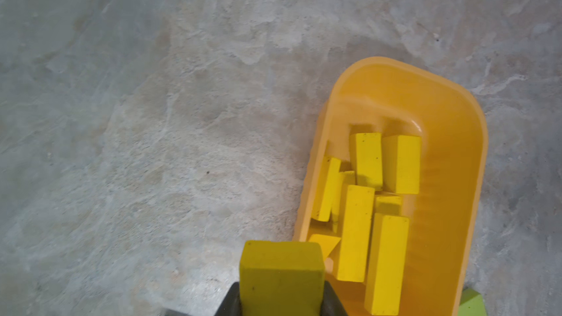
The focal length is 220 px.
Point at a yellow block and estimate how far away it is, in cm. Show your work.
Pixel: (280, 262)
Endpoints: (239, 296), (322, 296)
Size in the image = 322 − 239 = 83 px
Real size ≈ 2.8 cm
Depth = focal length × real size ÷ size in the image = 220 × 2.8 ÷ 83 = 7.4 cm
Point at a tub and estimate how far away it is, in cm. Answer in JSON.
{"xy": [454, 217], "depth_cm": 21.6}
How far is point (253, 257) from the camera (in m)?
0.076
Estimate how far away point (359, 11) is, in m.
0.255
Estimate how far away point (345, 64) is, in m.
0.251
